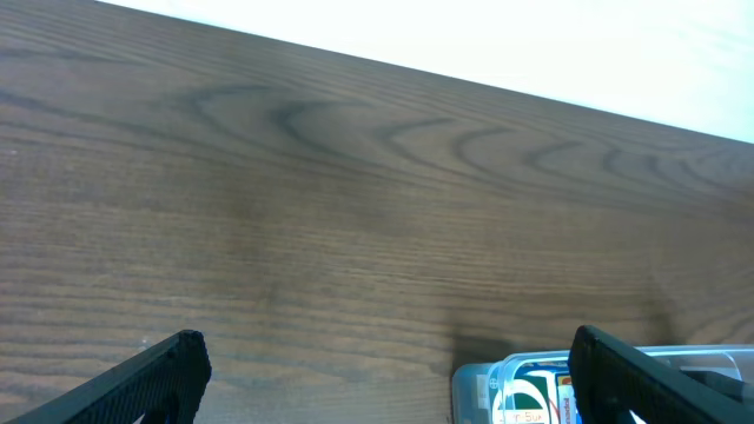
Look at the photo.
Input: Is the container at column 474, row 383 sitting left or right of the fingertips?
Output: right
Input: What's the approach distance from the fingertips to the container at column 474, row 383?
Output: 6.1 inches
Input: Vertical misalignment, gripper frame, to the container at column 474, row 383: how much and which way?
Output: 7.8 inches down
